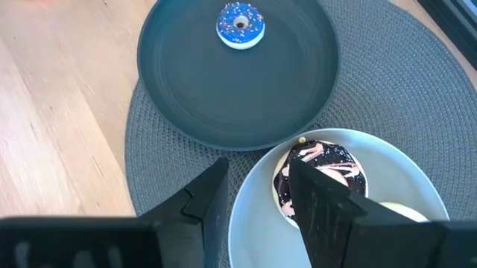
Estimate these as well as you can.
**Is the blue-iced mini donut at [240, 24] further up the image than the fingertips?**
Yes.

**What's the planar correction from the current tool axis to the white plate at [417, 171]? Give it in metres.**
The gripper should go 0.155 metres right and 0.053 metres down.

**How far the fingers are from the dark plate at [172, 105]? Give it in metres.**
0.154 metres away.

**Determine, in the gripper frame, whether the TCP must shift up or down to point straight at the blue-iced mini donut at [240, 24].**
Move the gripper up.

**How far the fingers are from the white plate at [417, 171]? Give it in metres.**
0.191 metres away.

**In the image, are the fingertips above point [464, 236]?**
Yes.

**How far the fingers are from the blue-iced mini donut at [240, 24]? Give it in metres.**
0.191 metres away.

